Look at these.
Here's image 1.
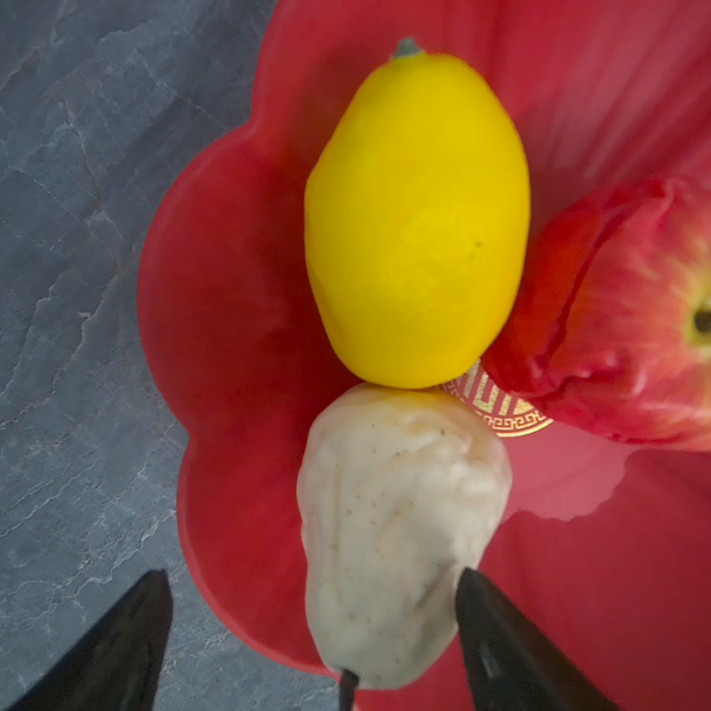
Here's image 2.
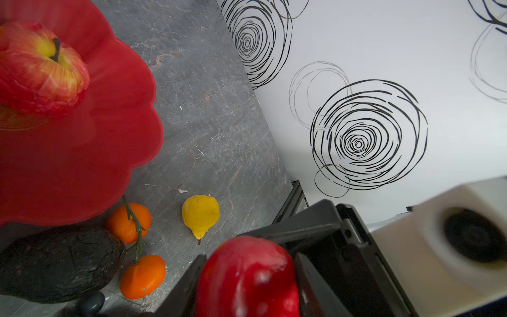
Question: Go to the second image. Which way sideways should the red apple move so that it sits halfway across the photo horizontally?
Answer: Right.

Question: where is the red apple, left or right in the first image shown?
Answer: Right.

